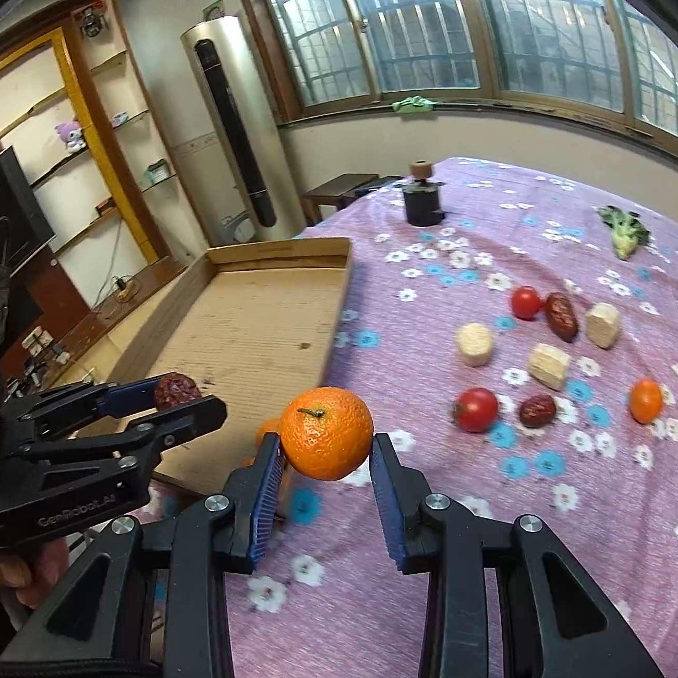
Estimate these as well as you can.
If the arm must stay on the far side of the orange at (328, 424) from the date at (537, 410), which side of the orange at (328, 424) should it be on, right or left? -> left
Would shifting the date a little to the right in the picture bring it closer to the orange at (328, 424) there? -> no
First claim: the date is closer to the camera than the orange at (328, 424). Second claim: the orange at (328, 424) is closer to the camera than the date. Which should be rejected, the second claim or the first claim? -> the first claim
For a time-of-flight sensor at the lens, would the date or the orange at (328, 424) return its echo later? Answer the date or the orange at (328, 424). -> the date
